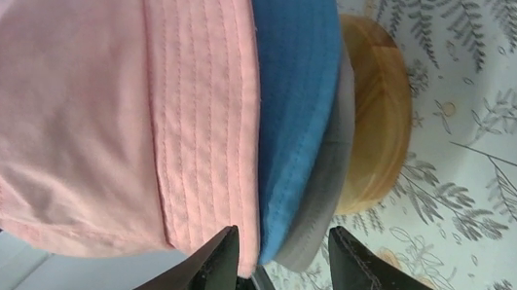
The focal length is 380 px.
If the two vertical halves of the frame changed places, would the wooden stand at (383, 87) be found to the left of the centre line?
Yes.
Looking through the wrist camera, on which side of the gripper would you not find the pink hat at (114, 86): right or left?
Right.
